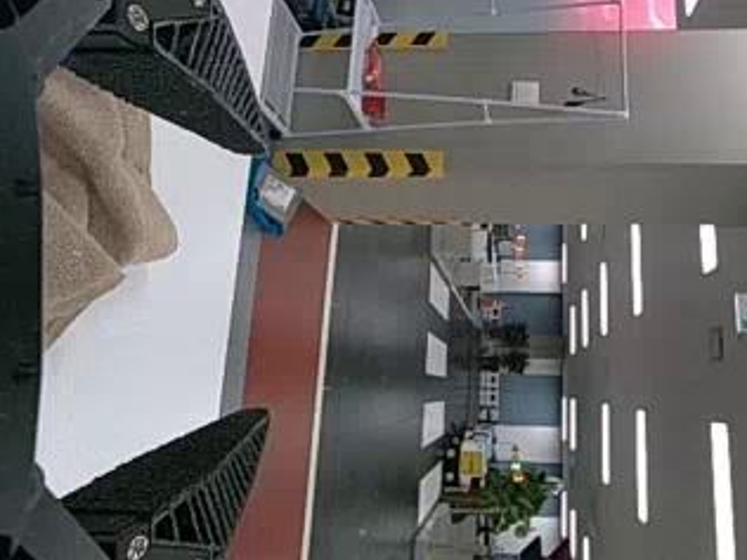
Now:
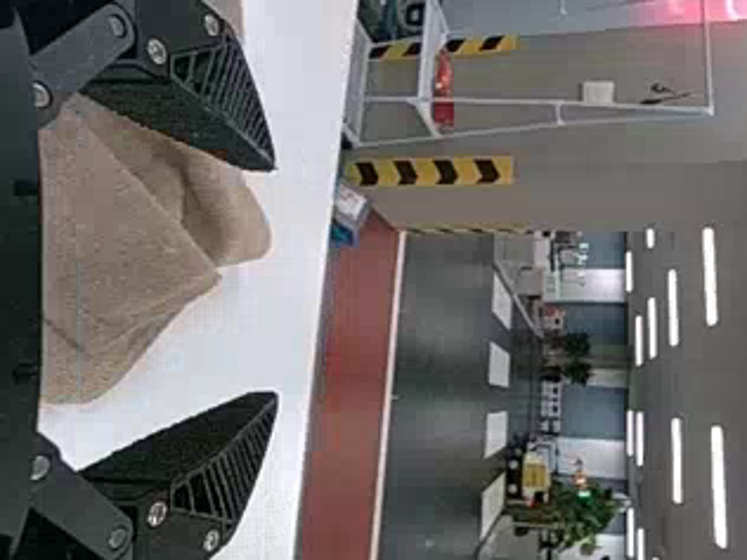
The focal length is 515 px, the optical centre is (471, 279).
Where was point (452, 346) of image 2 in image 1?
[387, 338]
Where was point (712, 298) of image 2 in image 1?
[638, 290]
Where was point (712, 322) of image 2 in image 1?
[638, 312]
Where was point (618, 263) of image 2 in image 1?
[554, 255]
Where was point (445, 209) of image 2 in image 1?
[377, 201]
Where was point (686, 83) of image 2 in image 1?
[605, 88]
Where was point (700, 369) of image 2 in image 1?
[627, 357]
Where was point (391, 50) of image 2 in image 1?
[321, 40]
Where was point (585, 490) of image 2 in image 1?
[519, 474]
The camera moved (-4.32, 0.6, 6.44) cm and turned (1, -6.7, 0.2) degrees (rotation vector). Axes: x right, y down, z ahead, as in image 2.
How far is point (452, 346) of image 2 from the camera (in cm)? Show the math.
Match in image 1: (387, 338)
Lens distortion: small
Corrected for the turn = (387, 338) rotated by (-1, 6.7, -0.2) degrees = (448, 347)
Parallax in x = 448 - 452 = -4 px, too small to triangulate
Estimated depth ≈ 460.4 cm
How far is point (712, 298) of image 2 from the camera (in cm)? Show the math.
Match in image 1: (638, 290)
Lens distortion: small
Corrected for the turn = (638, 290) rotated by (-1, 6.7, -0.2) degrees = (708, 299)
Parallax in x = 708 - 712 = -4 px, too small to triangulate
Estimated depth ≈ 603.7 cm
